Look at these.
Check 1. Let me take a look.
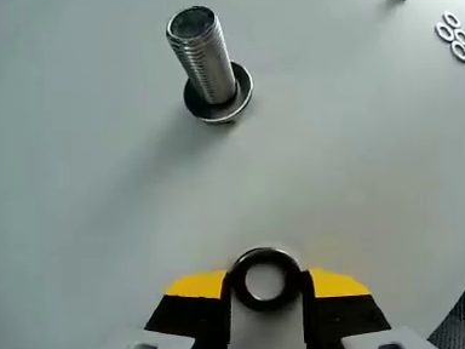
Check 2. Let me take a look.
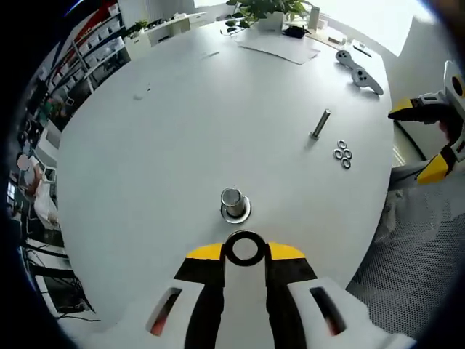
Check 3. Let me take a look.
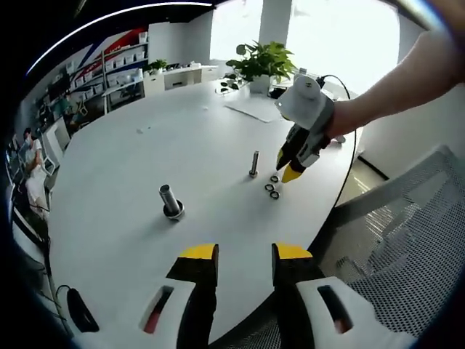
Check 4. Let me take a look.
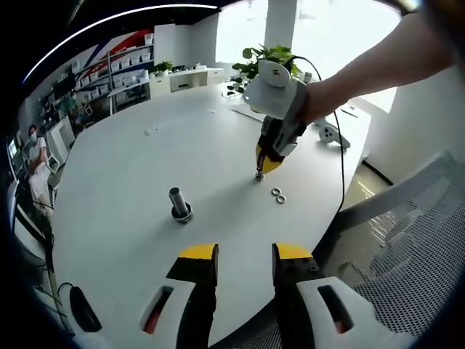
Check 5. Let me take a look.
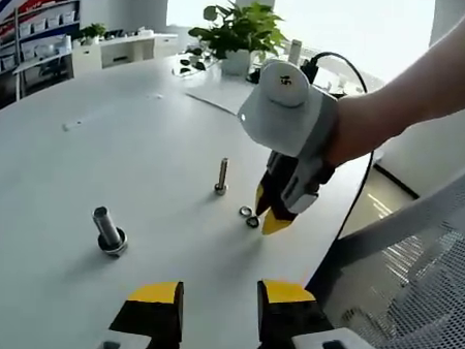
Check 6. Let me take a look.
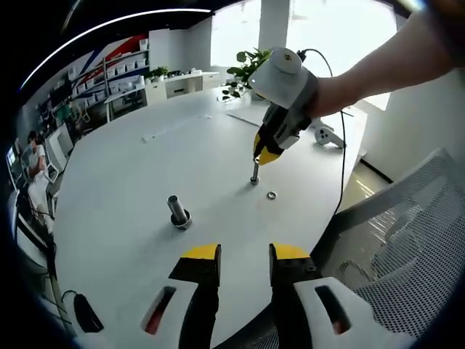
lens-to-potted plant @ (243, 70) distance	73.8 cm
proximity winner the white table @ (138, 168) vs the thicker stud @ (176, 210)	The thicker stud
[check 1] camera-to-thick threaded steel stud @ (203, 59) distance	8.6 cm
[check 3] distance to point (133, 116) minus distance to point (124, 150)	19.8 cm
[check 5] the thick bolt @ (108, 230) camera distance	20.3 cm
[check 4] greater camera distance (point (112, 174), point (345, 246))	Point (112, 174)
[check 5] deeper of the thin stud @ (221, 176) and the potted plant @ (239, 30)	The potted plant
